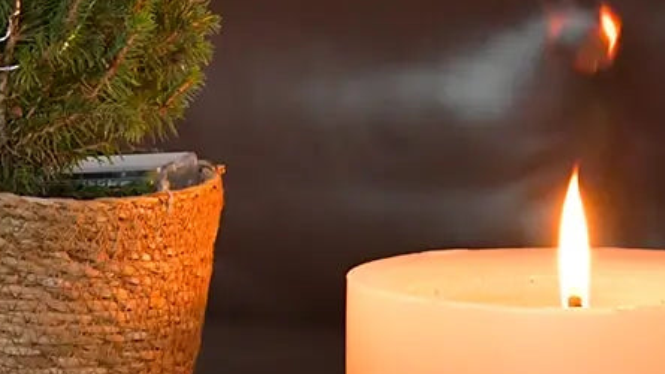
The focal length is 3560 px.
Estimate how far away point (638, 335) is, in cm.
107.5
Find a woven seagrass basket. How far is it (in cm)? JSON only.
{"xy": [9, 362], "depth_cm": 116.2}
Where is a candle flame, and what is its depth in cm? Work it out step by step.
Pixel: (573, 249)
Opposite edges: (573, 169), (573, 305)
Span in the image = 305 − 169 = 136 px
Physical span ≈ 4.3 cm
Depth = focal length × physical span ÷ span in the image = 3560 × 4.3 ÷ 136 = 112.6 cm
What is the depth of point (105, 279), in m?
1.165
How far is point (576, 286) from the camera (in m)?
1.122
